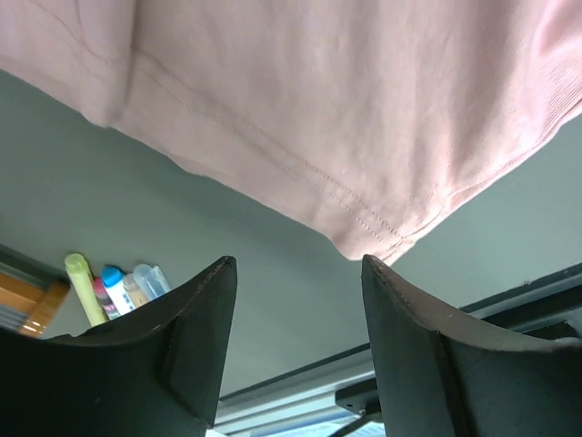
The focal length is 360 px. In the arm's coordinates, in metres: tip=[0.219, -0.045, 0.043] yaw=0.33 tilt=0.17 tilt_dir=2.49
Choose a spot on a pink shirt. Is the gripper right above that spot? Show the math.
Pink shirt: pixel (346, 109)
Going straight down, the gripper lands at: (304, 216)
Gap right in the picture ≈ 0.016 m
Gap up in the picture ≈ 0.055 m
Picture right, in the arm's axes = (cos(yaw), sin(yaw)) = (cos(0.33), sin(0.33)) = (0.946, 0.324)
Picture up, in the arm's axes = (-sin(yaw), cos(yaw)) = (-0.324, 0.946)
Move = gap right × picture right + gap up × picture up = 0.016 × (0.946, 0.324) + 0.055 × (-0.324, 0.946) = (-0.003, 0.057) m
Target = tip + move = (0.219, -0.045) + (-0.003, 0.057) = (0.216, 0.012) m
Distance to move = √((-0.003)² + 0.057²) = 0.057 m
Lined up (within 0.02 m)? 0.057 ≥ 0.02, so no
